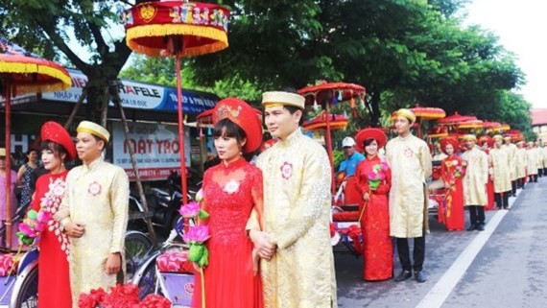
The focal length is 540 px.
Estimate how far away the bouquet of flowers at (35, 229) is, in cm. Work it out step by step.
Opposite edges: (45, 211), (21, 244)
Actual size ≈ 32.3 cm
Size in the image = √((45 − 21)² + (244 − 211)²) = 41 px
Distance from the camera = focal length × actual size / size in the image = 540 × 32.3 / 41 = 425.4 cm
